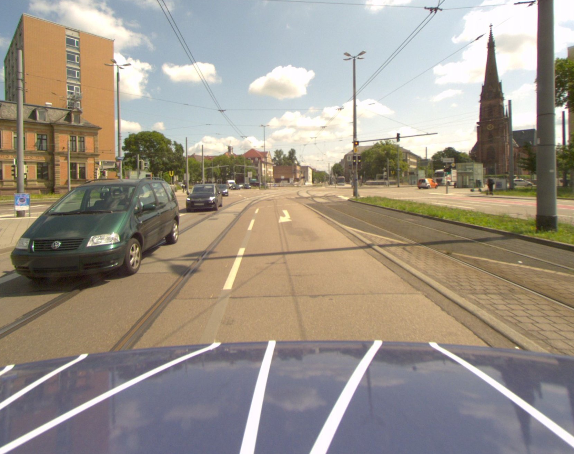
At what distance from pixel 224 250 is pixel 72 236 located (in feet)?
12.1

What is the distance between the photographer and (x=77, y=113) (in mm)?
45625

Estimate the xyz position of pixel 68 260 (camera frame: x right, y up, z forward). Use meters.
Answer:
(-3.37, -0.51, 4.80)

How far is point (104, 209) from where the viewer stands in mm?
6711

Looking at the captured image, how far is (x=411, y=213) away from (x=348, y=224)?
366 cm

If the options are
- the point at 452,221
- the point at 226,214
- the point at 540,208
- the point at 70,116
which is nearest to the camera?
the point at 540,208

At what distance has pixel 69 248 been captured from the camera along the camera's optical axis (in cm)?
469

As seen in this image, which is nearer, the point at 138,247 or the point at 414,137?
the point at 138,247

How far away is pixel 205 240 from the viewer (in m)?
9.46

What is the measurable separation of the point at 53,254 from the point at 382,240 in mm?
7858

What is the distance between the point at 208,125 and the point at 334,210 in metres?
11.6

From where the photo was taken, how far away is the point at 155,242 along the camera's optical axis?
673cm

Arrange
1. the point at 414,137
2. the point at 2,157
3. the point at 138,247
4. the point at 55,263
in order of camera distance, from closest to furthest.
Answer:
1. the point at 55,263
2. the point at 138,247
3. the point at 414,137
4. the point at 2,157

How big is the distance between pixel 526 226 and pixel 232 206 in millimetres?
16758

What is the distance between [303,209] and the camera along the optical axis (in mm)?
19333

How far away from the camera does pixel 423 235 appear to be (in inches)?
394

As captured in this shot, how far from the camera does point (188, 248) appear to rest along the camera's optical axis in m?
8.29

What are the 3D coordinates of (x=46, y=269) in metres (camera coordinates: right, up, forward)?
(-3.51, -0.61, 4.53)

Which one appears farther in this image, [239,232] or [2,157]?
[2,157]

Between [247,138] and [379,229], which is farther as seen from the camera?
[247,138]

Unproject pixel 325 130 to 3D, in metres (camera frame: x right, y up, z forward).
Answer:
(2.81, 7.19, 22.71)

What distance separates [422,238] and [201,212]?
12899 mm

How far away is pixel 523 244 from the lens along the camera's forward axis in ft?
26.3
